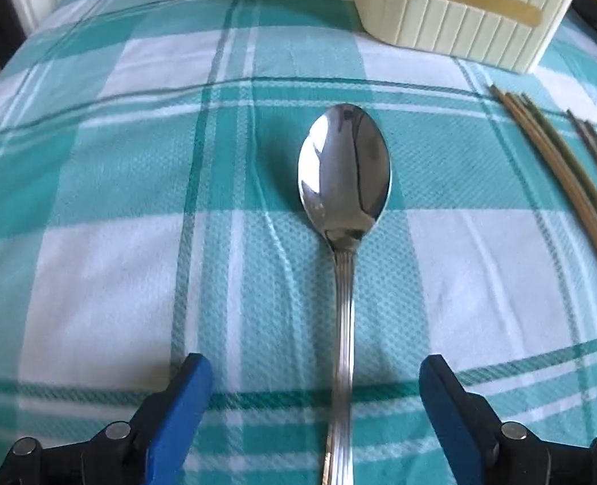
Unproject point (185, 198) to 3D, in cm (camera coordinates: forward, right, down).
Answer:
(15.4, -5.1, -2.1)

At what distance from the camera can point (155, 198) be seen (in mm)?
154

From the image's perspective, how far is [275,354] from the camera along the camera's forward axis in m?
0.123

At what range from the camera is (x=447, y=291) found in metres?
0.137

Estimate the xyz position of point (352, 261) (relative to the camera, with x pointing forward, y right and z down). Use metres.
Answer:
(0.139, 0.021, 0.008)

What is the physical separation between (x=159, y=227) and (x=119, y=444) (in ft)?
0.325

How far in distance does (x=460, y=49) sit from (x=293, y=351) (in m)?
0.250

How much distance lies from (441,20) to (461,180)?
136 mm

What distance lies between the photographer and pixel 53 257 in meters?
0.137

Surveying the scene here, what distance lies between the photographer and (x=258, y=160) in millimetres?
166

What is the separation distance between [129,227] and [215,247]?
43 millimetres

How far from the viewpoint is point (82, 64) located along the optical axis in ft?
0.710

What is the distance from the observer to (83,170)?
162 mm

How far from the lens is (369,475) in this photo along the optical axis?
0.332 feet

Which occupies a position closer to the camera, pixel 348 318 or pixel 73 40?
pixel 348 318

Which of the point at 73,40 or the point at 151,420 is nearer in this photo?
the point at 151,420

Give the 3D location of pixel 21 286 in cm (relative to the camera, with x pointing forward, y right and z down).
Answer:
(12.9, -13.3, 1.8)

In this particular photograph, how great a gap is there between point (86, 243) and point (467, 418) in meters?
0.162

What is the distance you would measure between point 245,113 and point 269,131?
2.1 centimetres

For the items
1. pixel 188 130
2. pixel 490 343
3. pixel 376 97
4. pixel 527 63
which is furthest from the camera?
pixel 527 63

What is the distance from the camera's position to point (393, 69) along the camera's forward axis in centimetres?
21.3

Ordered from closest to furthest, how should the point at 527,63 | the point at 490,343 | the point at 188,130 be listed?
the point at 490,343 < the point at 188,130 < the point at 527,63

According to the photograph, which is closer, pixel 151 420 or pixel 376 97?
pixel 151 420
